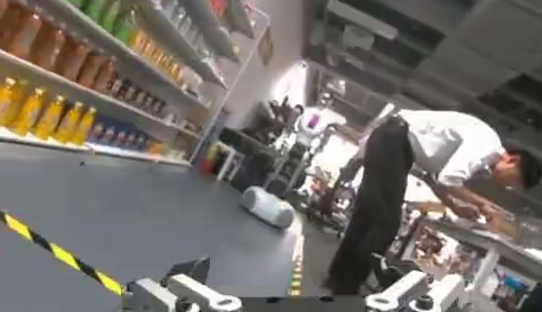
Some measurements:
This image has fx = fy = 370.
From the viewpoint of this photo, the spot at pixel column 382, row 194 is 2.123 meters away.
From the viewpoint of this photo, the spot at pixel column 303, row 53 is 7.923 meters away.
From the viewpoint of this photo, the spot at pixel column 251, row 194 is 3.941 meters away.
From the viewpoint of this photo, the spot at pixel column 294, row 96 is 7.937 meters away.
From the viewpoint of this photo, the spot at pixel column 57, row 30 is 1.648 meters away.
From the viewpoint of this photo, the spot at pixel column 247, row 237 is 2.734 meters away.
